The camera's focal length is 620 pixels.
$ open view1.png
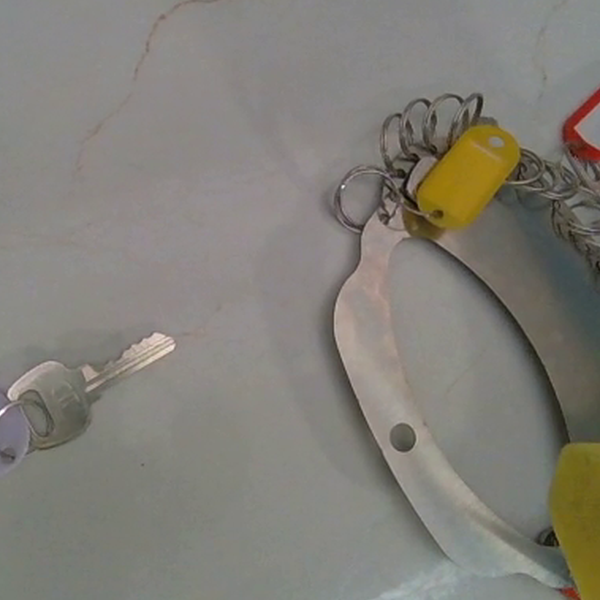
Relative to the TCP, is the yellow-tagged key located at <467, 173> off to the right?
yep
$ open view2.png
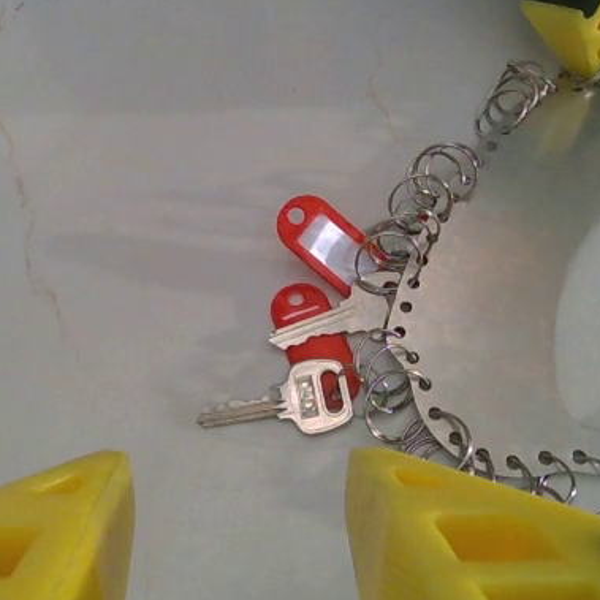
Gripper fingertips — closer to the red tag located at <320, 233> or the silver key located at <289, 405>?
The silver key.
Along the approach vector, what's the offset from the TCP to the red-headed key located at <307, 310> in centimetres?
The red-headed key located at <307, 310>: 12.8cm.
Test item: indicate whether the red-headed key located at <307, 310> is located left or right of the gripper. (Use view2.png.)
Easy: right.
